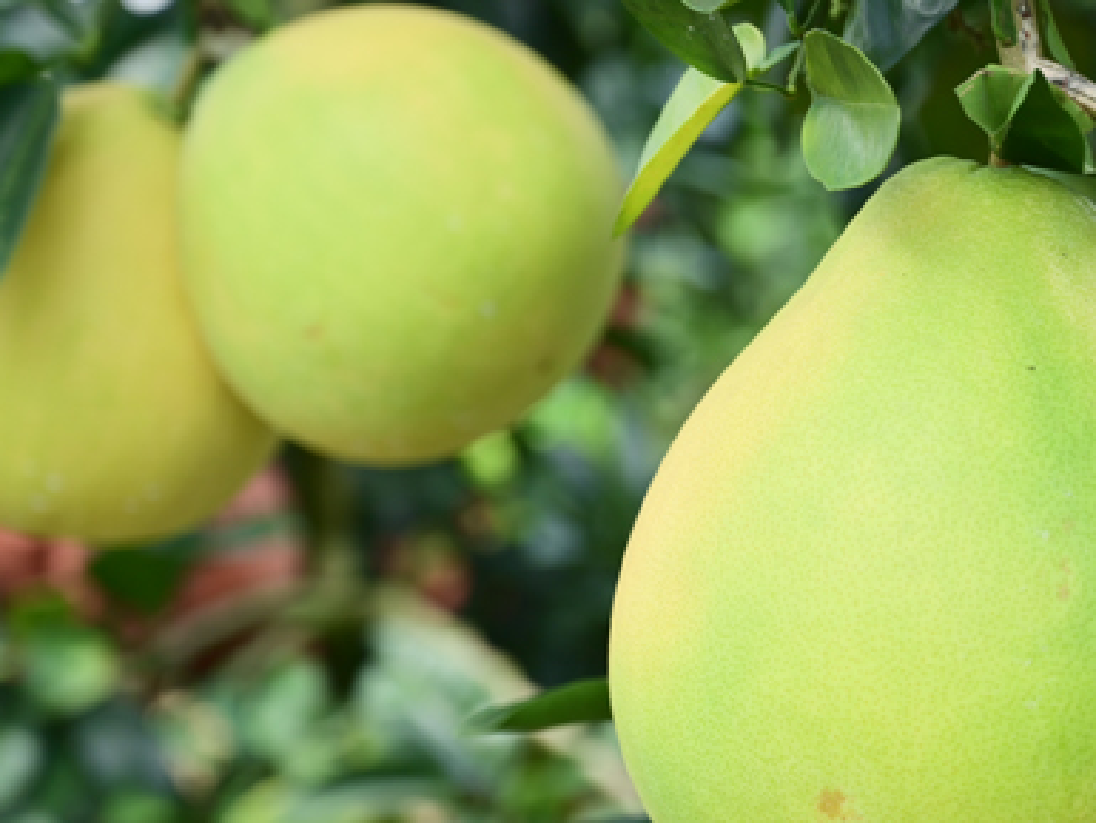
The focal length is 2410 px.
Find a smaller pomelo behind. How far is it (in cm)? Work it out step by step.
Position in the image: (64, 357)
Edges: (46, 533), (98, 84)
Size in pixels = √((98 - 46)² + (533 - 84)²) = 452 px
Physical size ≈ 16.6 cm
Distance = focal length × physical size / size in pixels = 2410 × 16.6 / 452 = 88.5 cm
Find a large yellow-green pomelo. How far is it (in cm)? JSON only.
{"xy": [943, 590], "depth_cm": 49.2}
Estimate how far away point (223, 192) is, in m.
0.849
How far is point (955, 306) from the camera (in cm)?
52.5
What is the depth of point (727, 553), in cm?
51.3
